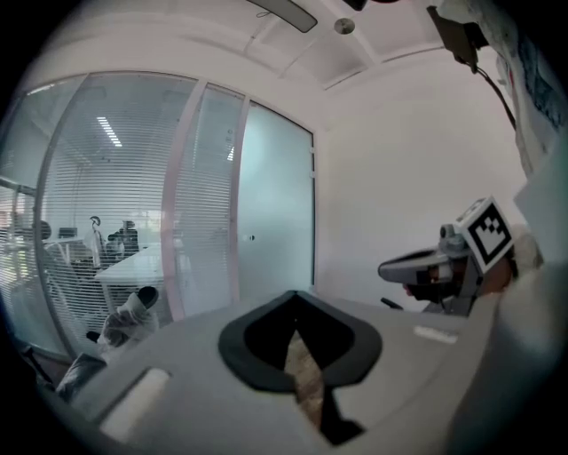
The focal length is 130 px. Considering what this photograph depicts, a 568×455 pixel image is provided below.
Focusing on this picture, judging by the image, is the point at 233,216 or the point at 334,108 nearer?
the point at 233,216

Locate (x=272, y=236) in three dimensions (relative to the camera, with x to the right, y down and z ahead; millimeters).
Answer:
(-126, 88, 1141)

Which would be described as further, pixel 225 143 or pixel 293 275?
pixel 293 275

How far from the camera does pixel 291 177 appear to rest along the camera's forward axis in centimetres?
127.6

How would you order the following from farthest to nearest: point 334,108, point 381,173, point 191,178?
point 334,108
point 381,173
point 191,178

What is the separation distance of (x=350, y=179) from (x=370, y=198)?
323mm

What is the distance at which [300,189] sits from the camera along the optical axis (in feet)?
4.426

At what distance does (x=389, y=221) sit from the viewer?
1.054m

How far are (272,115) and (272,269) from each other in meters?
1.502

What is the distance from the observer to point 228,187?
2.923ft

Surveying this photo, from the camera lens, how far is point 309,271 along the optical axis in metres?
1.431

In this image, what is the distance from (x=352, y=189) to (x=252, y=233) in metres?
1.132

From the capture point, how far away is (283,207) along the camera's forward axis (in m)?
1.217

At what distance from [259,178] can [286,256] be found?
2.417 feet

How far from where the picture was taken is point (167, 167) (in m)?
0.621

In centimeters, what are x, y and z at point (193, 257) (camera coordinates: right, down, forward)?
(-59.5, 19.7, 74.9)

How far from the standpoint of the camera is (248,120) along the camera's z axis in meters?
0.978

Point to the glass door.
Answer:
(277, 214)
